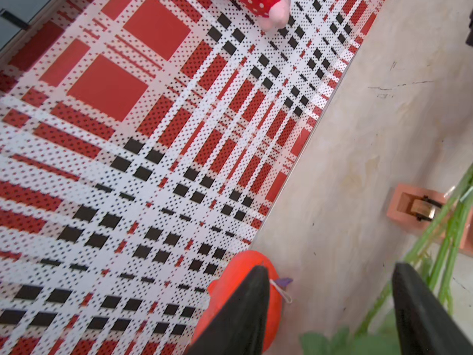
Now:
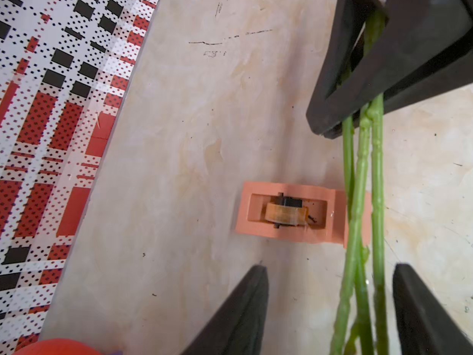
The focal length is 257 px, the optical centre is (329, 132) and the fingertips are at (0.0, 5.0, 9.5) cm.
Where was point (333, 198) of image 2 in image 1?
[469, 213]
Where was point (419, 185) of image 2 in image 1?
out of view
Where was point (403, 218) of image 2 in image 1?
out of view
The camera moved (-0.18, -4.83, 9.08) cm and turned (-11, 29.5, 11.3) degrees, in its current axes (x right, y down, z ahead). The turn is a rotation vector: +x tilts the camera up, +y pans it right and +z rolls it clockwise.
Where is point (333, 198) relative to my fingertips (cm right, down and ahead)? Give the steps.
Same point in image 1: (469, 213)
Lens distortion: small
With the camera's turn undone = (469, 213) rotated by (11, -29.5, -11.3) degrees = (330, 142)
Parallax in y = 142 − 198 = -56 px
Pixels from centre = 142 − 132 = 10 px
Depth = (focal length × move down − pixels from centre × move ahead) ÷ parallax = (257 × (-4.83) − 10 × 9.08) ÷ (-56) = (-1241.31 − 90.8) ÷ (-56) = -1332.11 ÷ (-56) = 23.8 cm
Right of the camera ≈ 0.4 cm
Down from the camera ≈ 5.8 cm
Offset = (right, down, depth) − fingertips = (0.4, 5.8, 23.8) − (0.0, 5.0, 9.5) = (0.4, 0.8, 14.3) cm
Would the fingertips close on that exact spot? no
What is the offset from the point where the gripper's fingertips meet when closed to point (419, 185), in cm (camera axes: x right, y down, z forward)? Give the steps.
Same point in image 1: out of view, so can't triangulate
Depth by eye ≈ 24.3 cm
Right of the camera ≈ 8.5 cm
Down from the camera ≈ 4.7 cm
Offset = (right, down, depth) − fingertips = (8.5, 4.7, 24.3) − (0.0, 5.0, 9.5) = (8.5, -0.3, 14.8) cm
Would the fingertips close on that exact spot? no
